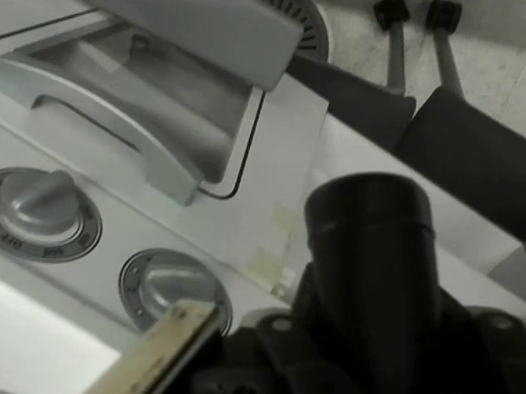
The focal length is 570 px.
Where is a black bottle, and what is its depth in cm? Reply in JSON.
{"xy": [370, 248], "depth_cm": 13.2}
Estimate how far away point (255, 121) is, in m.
0.463
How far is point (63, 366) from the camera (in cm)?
23.8
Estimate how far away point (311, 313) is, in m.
0.134
